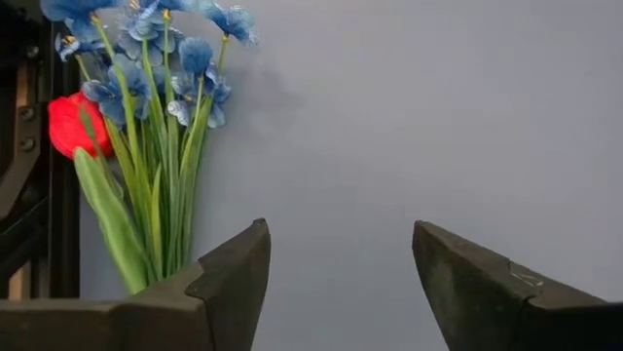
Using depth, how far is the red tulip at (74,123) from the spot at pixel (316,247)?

0.159 metres

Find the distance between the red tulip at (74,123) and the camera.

0.183 metres

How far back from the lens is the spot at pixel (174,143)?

0.188 metres

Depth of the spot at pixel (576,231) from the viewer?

0.160 metres

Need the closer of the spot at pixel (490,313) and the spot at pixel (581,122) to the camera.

the spot at pixel (490,313)

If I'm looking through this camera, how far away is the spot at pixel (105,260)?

0.200 metres

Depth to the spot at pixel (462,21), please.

0.184 metres

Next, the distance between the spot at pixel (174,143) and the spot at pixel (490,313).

0.179 metres

